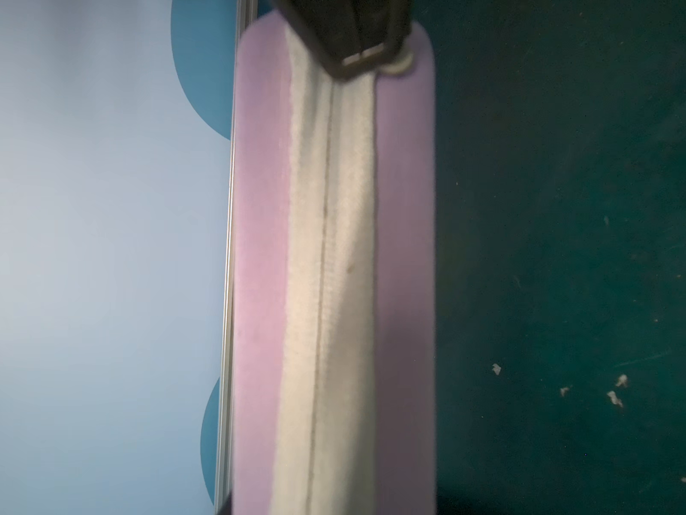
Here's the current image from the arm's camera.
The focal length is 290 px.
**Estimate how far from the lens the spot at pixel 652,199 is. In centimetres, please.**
That's 15.1 centimetres.

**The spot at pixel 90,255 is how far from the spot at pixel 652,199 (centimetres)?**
About 59.0 centimetres apart.

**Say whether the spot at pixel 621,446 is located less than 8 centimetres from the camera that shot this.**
No

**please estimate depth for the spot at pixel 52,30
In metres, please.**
The camera is 0.369 metres from the spot at pixel 52,30.

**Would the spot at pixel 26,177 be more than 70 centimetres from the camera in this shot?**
No

